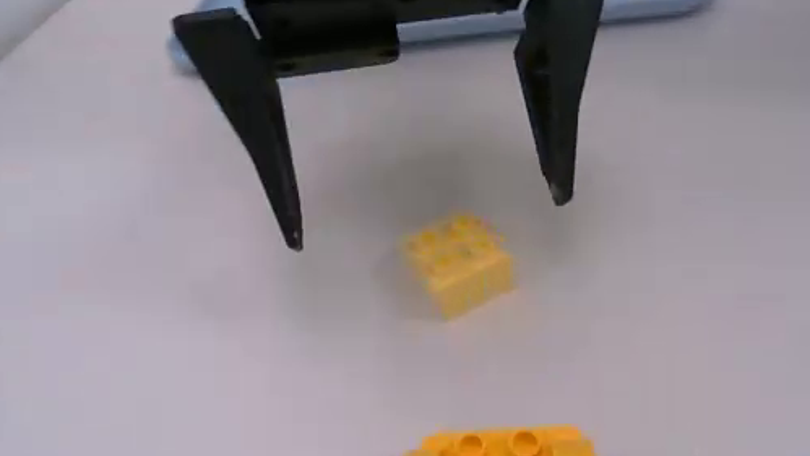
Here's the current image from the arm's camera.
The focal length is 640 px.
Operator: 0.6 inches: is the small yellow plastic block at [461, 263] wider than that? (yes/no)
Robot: yes
